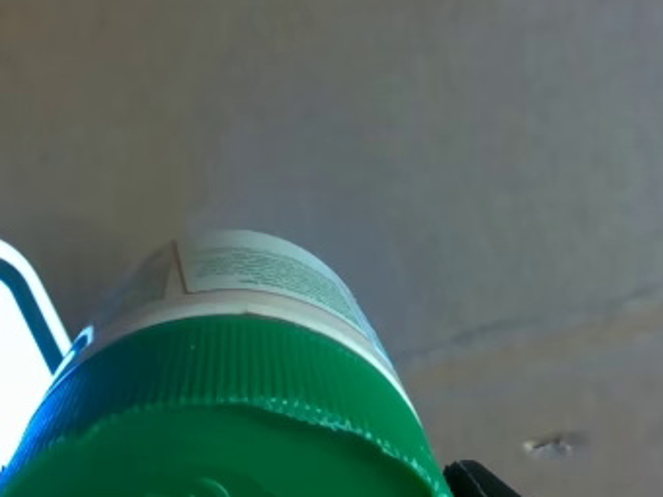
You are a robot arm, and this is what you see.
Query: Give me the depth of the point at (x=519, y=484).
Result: 9.2 inches
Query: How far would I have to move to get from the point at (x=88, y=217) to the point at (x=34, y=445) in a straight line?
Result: 7.8 inches
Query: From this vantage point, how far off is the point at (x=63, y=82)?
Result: 9.8 inches
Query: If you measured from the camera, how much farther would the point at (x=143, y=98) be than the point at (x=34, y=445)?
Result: 6.9 inches
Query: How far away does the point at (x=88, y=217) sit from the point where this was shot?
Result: 10.0 inches
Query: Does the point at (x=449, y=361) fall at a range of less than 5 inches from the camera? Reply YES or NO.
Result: NO
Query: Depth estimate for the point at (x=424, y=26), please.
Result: 8.9 inches
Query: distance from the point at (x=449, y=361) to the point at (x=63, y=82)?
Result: 7.4 inches
